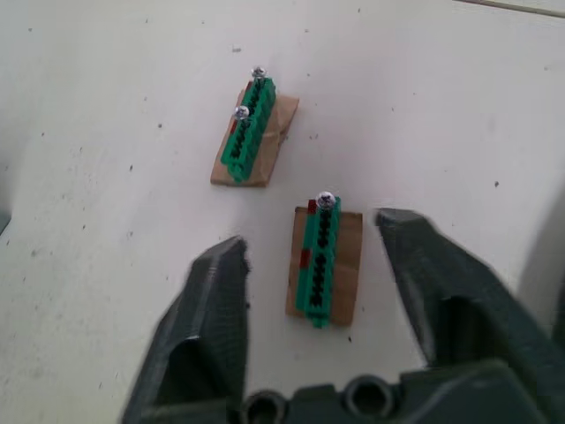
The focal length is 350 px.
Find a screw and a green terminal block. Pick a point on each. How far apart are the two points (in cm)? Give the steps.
Screw: pixel (324, 199), depth: about 12.0 cm
Green terminal block: pixel (322, 221), depth: about 11.8 cm
Gap across the image: about 0.8 cm
Depth gap = 12.0 - 11.8 = 0.2 cm
Total distance = sqrt(gap across the image^2 + depth gap^2) = sqrt(0.8^2 + 0.2^2) = 0.8 cm
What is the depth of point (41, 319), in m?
0.126
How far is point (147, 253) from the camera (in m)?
0.132
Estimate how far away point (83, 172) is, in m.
0.144
